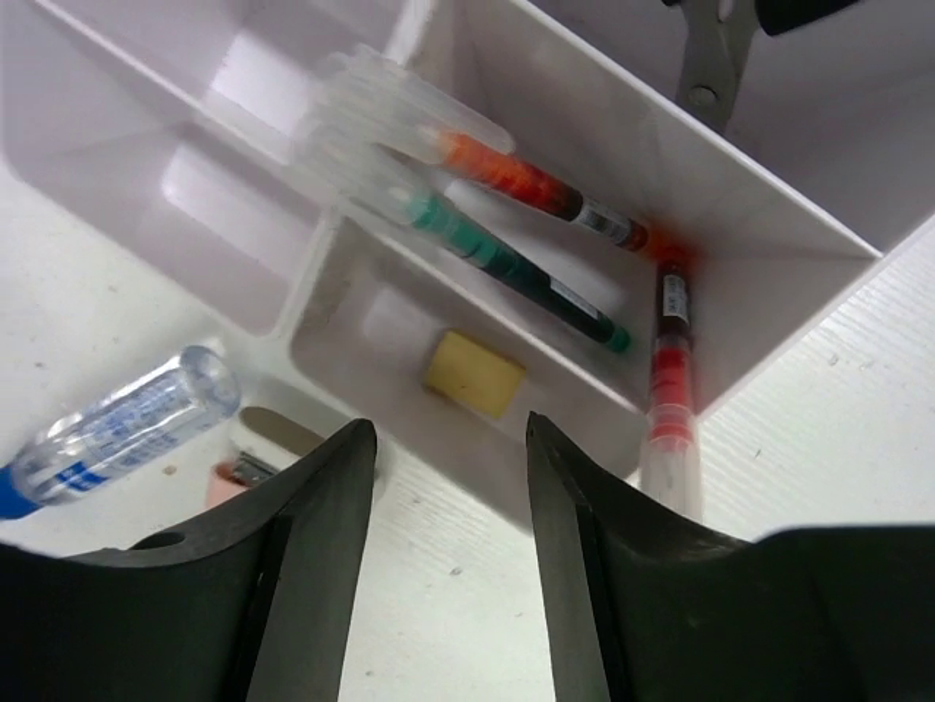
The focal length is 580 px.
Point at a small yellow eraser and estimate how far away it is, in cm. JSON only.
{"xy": [469, 373], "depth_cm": 21.2}
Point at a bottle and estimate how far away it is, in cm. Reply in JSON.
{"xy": [102, 442], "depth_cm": 21.0}
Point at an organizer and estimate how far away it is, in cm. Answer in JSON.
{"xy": [154, 113], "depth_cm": 19.7}
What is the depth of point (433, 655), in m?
0.248
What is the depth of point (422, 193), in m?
0.125
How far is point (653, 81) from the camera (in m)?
0.204
